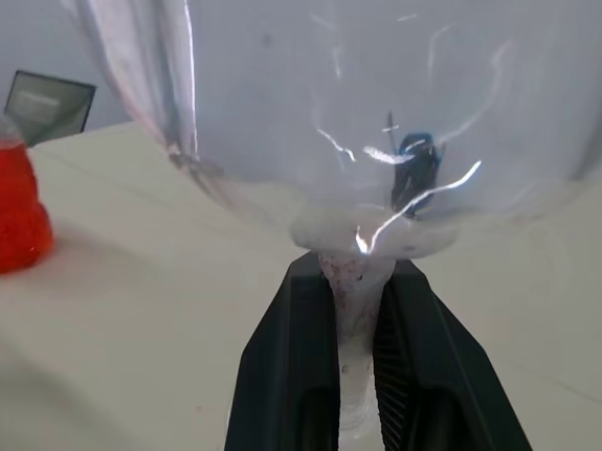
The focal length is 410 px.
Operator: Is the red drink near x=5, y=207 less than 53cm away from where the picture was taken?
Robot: yep
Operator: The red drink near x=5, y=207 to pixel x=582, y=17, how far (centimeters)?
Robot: 35cm
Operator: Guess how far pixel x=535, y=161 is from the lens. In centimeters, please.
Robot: 11cm
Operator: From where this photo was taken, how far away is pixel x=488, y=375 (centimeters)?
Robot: 6cm
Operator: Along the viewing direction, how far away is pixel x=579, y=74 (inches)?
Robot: 4in
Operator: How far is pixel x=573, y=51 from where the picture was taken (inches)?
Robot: 4in
